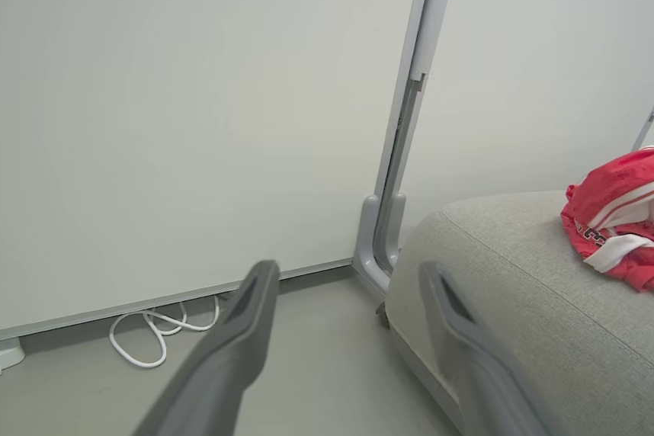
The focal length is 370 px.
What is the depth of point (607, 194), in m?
0.420
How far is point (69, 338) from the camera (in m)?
0.658
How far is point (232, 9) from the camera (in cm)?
50.7
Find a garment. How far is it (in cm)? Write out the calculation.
Pixel: (633, 213)
Opposite edges: (625, 155), (650, 288)
Size in the image = √((650 − 625)² + (288 − 155)²) = 135 px
Physical size ≈ 15.3 cm
Depth = focal length × physical size ÷ size in the image = 370 × 15.3 ÷ 135 = 41.9 cm
